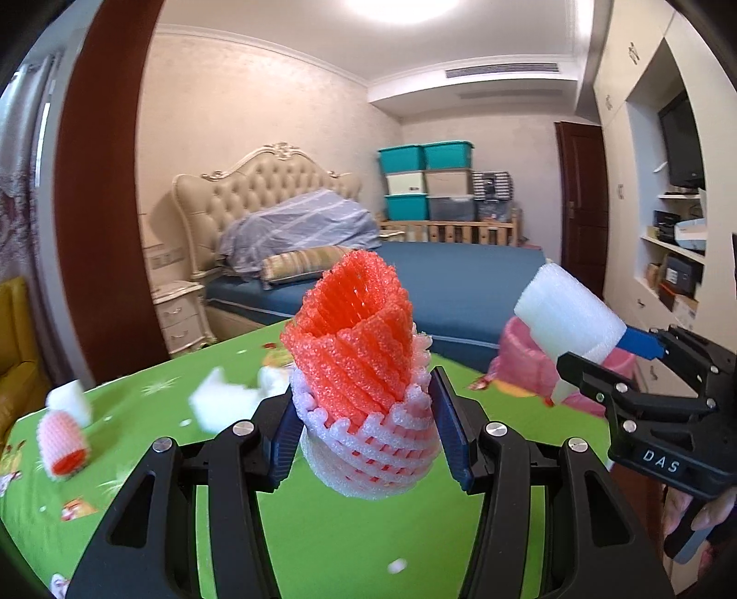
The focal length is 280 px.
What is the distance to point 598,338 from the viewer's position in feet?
0.456

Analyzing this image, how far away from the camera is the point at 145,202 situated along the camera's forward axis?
1.366 m

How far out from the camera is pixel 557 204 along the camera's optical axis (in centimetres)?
308.6

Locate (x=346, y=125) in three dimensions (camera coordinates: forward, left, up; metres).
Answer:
(2.908, 0.298, 2.145)

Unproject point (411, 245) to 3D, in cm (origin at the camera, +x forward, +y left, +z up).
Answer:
(226.4, -32.9, 48.1)

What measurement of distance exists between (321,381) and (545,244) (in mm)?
4178

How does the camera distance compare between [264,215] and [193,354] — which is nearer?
[193,354]

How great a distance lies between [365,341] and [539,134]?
429.9 centimetres

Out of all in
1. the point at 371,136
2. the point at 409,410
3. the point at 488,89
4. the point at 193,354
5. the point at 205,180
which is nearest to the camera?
the point at 409,410

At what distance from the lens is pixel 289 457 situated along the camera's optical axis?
0.256ft

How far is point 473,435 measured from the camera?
73 mm

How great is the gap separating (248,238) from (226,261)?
212 mm

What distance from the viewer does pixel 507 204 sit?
110.46 inches

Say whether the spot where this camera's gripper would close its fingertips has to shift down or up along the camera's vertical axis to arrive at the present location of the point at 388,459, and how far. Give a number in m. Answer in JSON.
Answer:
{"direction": "down", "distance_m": 0.022}

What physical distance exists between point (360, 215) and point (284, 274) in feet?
3.511

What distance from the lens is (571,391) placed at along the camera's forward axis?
0.142m

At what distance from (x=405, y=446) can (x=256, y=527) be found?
6.1 cm

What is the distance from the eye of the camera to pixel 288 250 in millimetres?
1737

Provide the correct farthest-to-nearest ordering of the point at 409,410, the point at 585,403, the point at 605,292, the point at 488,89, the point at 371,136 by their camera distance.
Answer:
the point at 371,136 → the point at 488,89 → the point at 605,292 → the point at 585,403 → the point at 409,410

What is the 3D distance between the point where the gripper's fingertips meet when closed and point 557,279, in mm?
154

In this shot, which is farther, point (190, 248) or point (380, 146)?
point (380, 146)

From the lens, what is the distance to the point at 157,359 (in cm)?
64.3

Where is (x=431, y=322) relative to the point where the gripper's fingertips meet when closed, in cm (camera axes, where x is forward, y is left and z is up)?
(75.6, -19.3, -2.1)

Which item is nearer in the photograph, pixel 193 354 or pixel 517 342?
pixel 517 342

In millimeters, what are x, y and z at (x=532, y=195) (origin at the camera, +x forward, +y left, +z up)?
(3256, -2227, 1502)

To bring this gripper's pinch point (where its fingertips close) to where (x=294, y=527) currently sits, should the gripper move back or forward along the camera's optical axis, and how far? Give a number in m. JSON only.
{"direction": "forward", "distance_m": 0.039}

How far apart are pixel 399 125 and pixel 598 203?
125.42 inches
